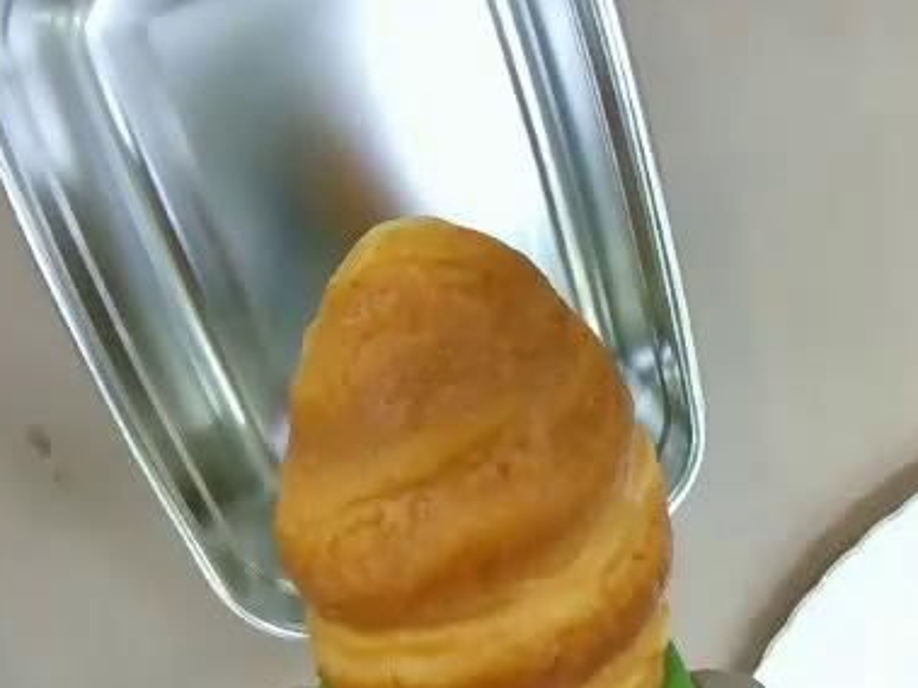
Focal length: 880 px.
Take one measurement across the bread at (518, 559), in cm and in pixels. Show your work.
Physical size ~ 4.9 cm
Edges: (283, 553), (668, 564)
Size in the image = sqrt((668 - 283)**2 + (564 - 553)**2) = 385 px
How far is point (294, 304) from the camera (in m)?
0.237
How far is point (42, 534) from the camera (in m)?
0.260
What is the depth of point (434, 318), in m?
0.097
